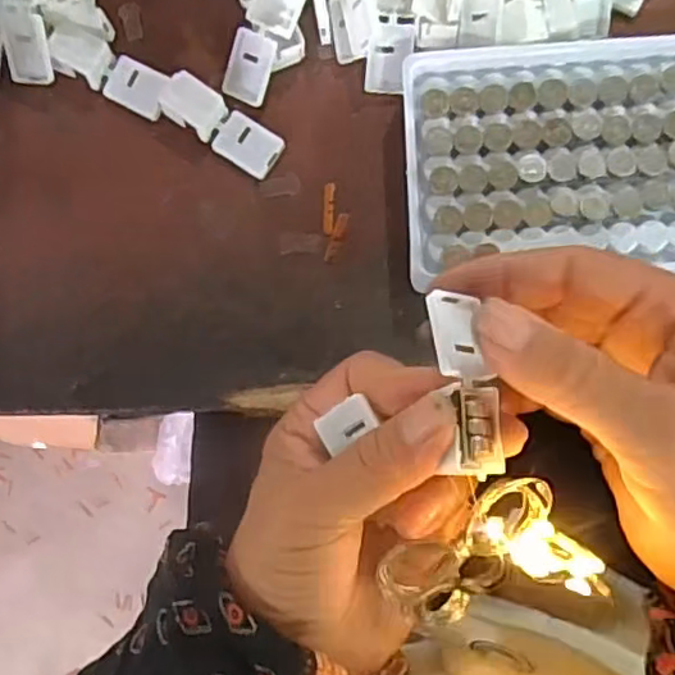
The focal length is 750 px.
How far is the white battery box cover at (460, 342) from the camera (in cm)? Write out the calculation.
Opposite edges: (450, 291), (468, 383)
Real span ≈ 2.8 cm
Apparent span = √((468 − 450)² + (383 − 291)²) = 94 px
Depth = focal length × real span ÷ apparent span = 750 × 2.8 ÷ 94 = 22.3 cm
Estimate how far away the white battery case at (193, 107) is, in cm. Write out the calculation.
Opposite edges: (163, 86), (221, 124)
Real span ≈ 3.0 cm
Apparent span = √((221 − 163)² + (124 − 86)²) = 69 px
Depth = focal length × real span ÷ apparent span = 750 × 3.0 ÷ 69 = 32.6 cm
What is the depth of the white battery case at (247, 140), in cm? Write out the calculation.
Opposite edges: (218, 126), (276, 163)
Real span ≈ 3.0 cm
Apparent span = √((276 − 218)² + (163 − 126)²) = 69 px
Depth = focal length × real span ÷ apparent span = 750 × 3.0 ÷ 69 = 32.6 cm
